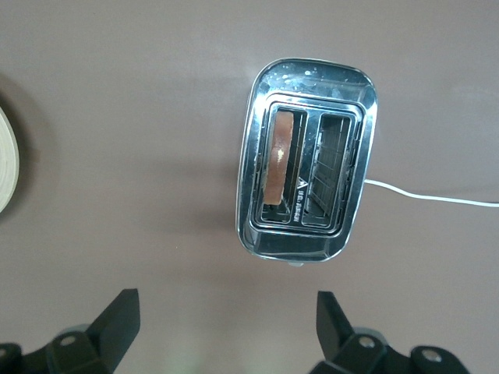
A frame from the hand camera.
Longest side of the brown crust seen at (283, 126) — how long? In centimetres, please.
I'd guess 10.2 centimetres.
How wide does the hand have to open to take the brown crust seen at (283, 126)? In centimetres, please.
It's about 1.9 centimetres across.
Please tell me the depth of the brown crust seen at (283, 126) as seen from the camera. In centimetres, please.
Roughly 31.3 centimetres.
